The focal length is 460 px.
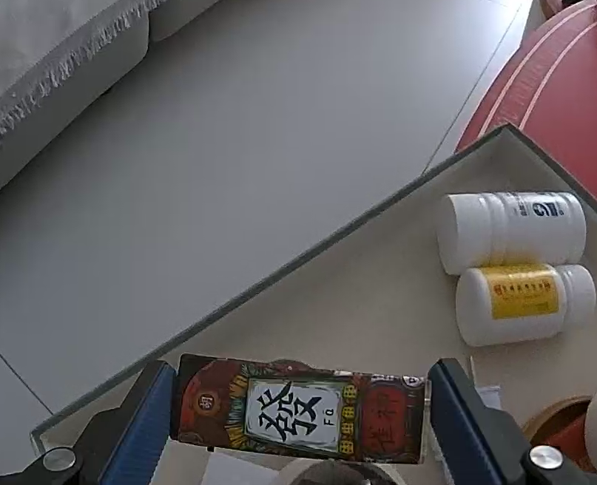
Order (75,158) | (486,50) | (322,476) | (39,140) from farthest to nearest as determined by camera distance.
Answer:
(486,50), (75,158), (39,140), (322,476)

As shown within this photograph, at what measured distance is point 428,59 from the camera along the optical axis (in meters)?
0.99

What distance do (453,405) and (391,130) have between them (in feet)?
2.75

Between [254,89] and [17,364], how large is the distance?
71.5cm

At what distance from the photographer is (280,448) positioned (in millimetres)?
103

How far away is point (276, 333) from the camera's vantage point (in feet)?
0.68

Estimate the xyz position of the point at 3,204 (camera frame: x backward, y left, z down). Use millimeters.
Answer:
(-800, 611, -82)

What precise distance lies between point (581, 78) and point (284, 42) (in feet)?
2.77

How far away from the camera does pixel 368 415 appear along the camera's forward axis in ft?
0.35

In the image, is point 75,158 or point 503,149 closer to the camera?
point 503,149

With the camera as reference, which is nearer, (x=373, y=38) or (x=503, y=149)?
(x=503, y=149)

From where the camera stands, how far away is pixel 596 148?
26.1 cm

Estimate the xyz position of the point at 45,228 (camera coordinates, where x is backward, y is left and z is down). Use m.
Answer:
(-0.769, 0.479, -0.028)

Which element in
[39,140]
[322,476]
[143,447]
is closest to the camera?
[143,447]

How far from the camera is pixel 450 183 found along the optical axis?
0.23m

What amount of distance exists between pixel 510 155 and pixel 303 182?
0.59m

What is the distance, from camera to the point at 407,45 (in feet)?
3.35

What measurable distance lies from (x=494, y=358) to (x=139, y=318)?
1.976ft

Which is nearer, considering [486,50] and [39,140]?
[39,140]

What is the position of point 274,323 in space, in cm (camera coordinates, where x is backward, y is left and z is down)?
(-20.8, 1.1, 3.7)

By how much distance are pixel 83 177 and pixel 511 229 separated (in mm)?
831

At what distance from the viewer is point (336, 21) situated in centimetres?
107.1

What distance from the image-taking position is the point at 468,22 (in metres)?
1.08
